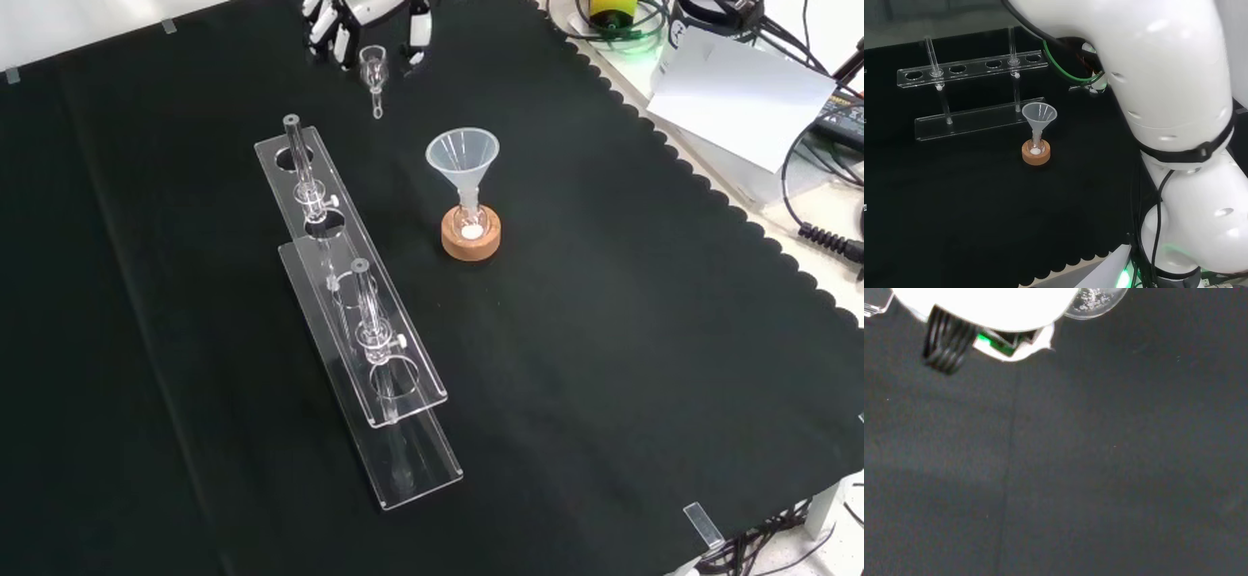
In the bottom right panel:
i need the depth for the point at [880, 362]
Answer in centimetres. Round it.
Approximately 28 cm.
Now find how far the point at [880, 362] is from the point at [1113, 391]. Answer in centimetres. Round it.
Approximately 20 cm.
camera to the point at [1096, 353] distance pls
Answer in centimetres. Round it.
Approximately 36 cm.
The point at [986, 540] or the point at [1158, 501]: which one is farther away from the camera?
The point at [1158, 501].
